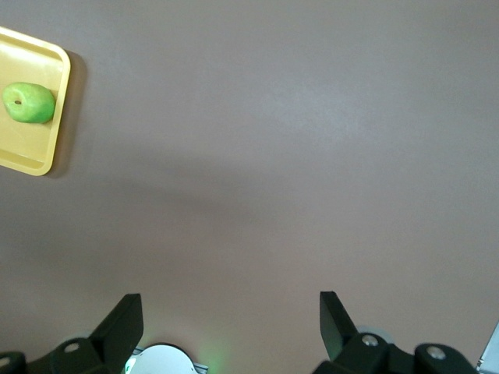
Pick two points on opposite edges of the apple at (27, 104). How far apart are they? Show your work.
True span ~ 7.3 cm
Endpoints: (25, 122), (31, 83)
Apparent span = sqrt((31 - 25)**2 + (122 - 83)**2) = 39 px
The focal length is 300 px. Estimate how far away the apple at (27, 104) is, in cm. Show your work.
Depth = focal length * true span / apparent span = 300 * 7.3 / 39 = 56.2 cm
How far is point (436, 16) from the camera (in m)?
0.554
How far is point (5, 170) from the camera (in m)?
0.651
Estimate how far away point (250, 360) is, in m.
0.712
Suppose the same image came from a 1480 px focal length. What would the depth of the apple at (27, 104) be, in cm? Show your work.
Depth = focal length * true span / apparent span = 1480 * 7.3 / 39 = 277.0 cm
